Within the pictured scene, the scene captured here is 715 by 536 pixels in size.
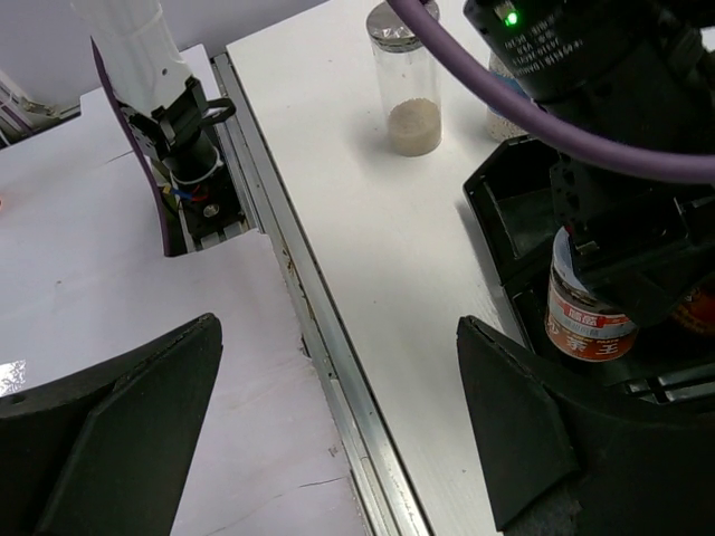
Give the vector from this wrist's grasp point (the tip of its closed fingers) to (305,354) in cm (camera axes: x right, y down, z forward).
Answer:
(-4.4, 6.0, 27.0)

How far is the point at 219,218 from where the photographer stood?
527mm

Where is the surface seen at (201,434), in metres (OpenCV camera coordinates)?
(-0.144, 0.148, 0.402)

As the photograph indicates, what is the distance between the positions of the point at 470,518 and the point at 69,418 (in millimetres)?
334

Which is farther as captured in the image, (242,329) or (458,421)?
(242,329)

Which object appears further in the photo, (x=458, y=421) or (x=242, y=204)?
(x=242, y=204)

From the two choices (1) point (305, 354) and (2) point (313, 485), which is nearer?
(2) point (313, 485)

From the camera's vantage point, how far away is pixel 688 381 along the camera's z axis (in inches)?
10.89

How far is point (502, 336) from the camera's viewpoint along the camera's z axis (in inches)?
4.69

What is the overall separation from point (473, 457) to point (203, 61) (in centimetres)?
69.5

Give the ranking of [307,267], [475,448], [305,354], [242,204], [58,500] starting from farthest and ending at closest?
[242,204] > [307,267] > [305,354] > [475,448] > [58,500]

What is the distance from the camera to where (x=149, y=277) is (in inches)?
20.03

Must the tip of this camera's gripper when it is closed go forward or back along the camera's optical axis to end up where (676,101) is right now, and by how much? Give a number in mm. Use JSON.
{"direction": "forward", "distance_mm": 20}

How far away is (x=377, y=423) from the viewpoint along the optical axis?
0.381 m

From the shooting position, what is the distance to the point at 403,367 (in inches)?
15.65

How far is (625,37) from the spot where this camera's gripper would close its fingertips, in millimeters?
144

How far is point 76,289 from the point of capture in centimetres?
52.4

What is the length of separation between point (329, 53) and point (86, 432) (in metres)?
0.682

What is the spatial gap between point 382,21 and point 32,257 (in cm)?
52.3

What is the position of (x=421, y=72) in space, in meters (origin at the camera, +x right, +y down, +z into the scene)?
(0.062, -0.198, 0.425)

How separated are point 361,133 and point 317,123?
0.067 m

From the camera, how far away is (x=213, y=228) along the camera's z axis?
52.5 cm

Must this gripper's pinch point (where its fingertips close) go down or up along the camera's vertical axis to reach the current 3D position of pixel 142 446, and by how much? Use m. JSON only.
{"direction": "down", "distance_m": 0.021}

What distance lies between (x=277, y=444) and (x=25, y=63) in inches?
27.73

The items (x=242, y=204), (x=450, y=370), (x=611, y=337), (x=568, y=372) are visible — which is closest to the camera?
(x=568, y=372)

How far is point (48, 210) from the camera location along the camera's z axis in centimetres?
60.6

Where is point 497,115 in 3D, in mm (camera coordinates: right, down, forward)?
(153, -175, 477)
